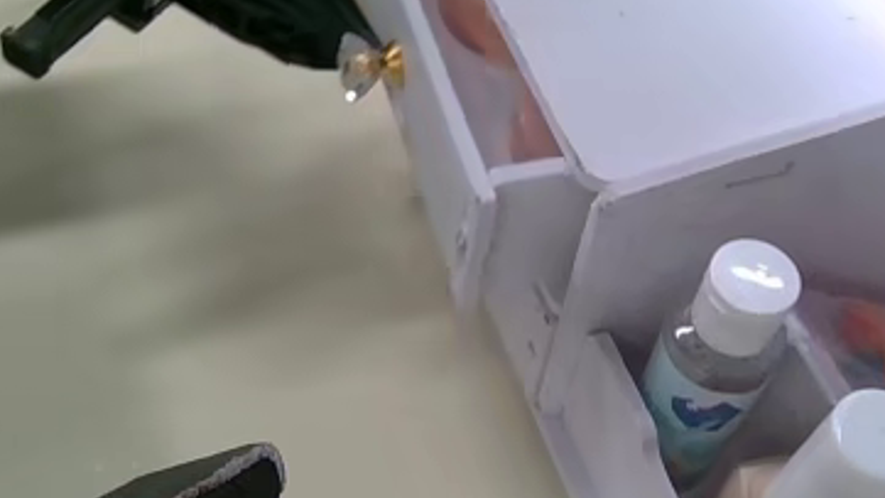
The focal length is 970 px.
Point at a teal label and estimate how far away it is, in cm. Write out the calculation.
Position in the image: (697, 418)
Edges: (646, 403), (725, 441)
Size in the image = √((725 − 646)² + (441 − 403)²) = 88 px
Physical size ≈ 2.5 cm
Depth = focal length × physical size ÷ size in the image = 970 × 2.5 ÷ 88 = 27.6 cm
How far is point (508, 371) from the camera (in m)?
0.341
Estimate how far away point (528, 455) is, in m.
0.326
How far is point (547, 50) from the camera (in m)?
0.254
